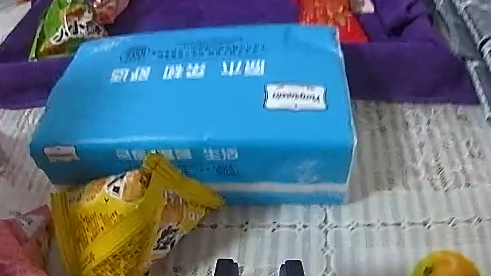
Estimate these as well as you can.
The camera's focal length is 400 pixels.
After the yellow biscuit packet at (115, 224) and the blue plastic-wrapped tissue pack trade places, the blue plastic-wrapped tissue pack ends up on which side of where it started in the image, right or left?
Left.
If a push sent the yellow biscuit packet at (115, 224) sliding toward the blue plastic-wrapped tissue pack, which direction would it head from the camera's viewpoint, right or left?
Right.
